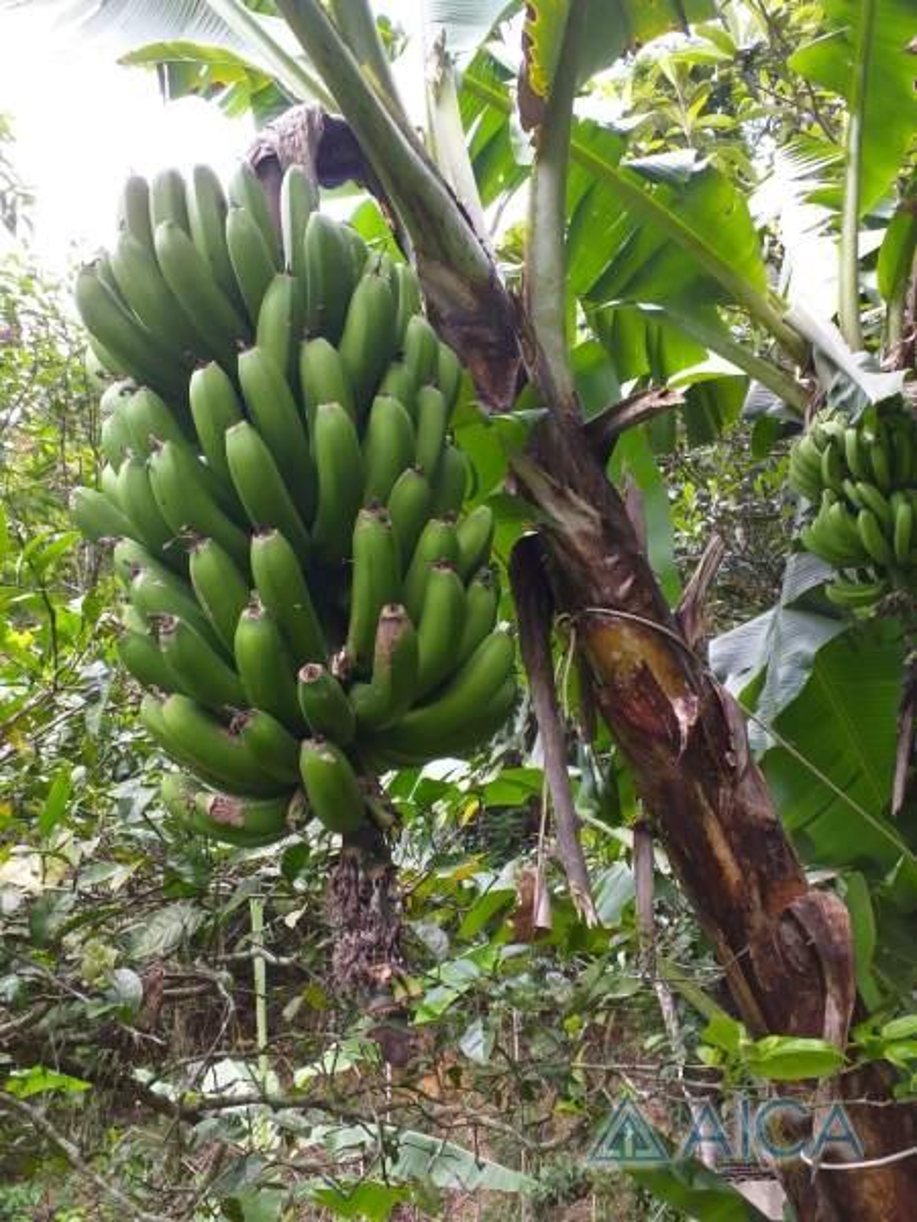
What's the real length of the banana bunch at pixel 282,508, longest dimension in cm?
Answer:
62
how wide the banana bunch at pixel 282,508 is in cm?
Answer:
35
